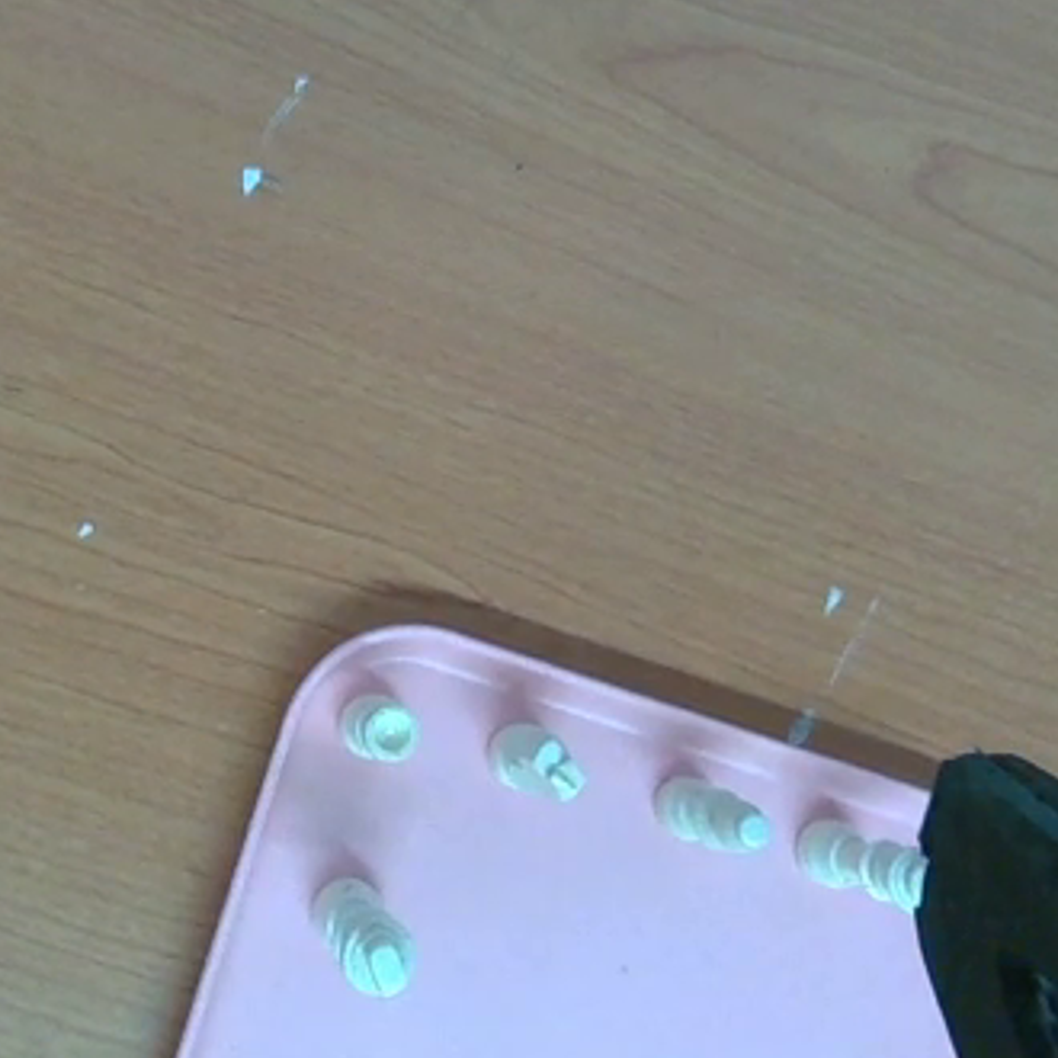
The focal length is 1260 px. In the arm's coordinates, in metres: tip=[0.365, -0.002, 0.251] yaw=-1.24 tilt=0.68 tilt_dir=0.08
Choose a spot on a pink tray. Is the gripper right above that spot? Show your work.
Pink tray: pixel (623, 982)
Going straight down, the gripper lands at: (188, 715)
Offset right in the image ≈ 0.115 m
Offset up in the image ≈ -0.068 m
Image right, in the arm's axes = (cos(yaw), sin(yaw)) = (cos(-1.24), sin(-1.24)) = (0.325, -0.946)
Image up, in the arm's axes = (-sin(yaw), cos(yaw)) = (0.946, 0.325)
Move = offset right × image right + offset up × image up = 0.115 × (0.325, -0.946) + (-0.068) × (0.946, 0.325) = (-0.027, -0.131) m
New position = tip + move = (0.365, -0.002) + (-0.027, -0.131) = (0.338, -0.133) m
Distance to move = √((-0.027)² + (-0.131)²) = 0.134 m
Lined up (within 0.02 m)? 0.134 ≥ 0.02, so no
